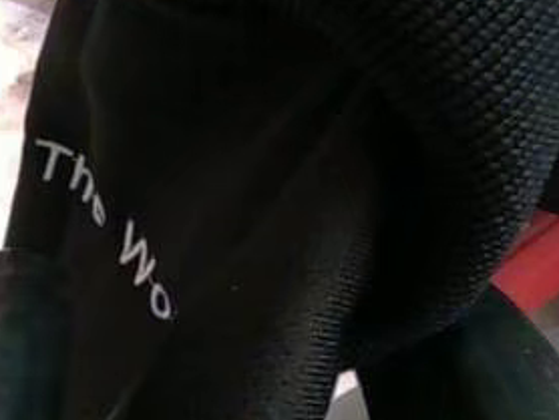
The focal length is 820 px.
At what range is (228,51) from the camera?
86mm

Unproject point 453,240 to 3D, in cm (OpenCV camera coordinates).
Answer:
(1.4, 0.2, 6.7)

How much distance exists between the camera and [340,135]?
0.228 ft

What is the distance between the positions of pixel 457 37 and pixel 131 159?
0.202 ft

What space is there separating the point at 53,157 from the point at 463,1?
0.100m

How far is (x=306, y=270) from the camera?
0.067 m

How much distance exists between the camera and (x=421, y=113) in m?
0.065

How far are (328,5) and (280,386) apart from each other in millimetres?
30

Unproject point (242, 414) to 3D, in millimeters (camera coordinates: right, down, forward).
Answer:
(-3, 16, 64)

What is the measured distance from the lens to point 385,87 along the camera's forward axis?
0.066 metres

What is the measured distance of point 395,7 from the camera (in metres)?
0.063

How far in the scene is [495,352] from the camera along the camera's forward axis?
0.074 meters

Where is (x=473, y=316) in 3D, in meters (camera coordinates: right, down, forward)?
(0.018, 0.010, 0.078)

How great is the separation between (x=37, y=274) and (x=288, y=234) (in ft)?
0.125

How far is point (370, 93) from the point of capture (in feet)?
0.225

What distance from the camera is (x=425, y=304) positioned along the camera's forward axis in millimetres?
70
